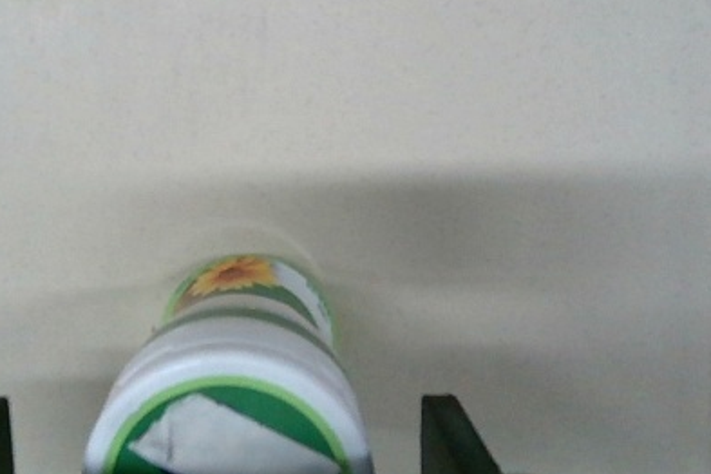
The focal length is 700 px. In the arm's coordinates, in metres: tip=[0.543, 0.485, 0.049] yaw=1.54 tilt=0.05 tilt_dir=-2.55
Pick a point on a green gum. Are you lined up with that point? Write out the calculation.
Green gum: at (234, 460)
Where the gripper would land: (219, 401)
Gap right in the picture ≈ 0.005 m
Gap up in the picture ≈ 0.001 m
Picture right, in the arm's axes = (cos(yaw), sin(yaw)) = (cos(1.54), sin(1.54)) = (0.031, 1.000)
Picture up, in the arm's axes = (-sin(yaw), cos(yaw)) = (-1.000, 0.031)
Move = gap right × picture right + gap up × picture up = 0.005 × (0.031, 1.000) + 0.001 × (-1.000, 0.031) = (-0.001, 0.005) m
Goal = tip + move = (0.543, 0.485) + (-0.001, 0.005) = (0.542, 0.490) m
Length of the move = √((-0.001)² + 0.005²) = 0.005 m
Lined up (within 0.02 m)? 0.005 < 0.02, so yes
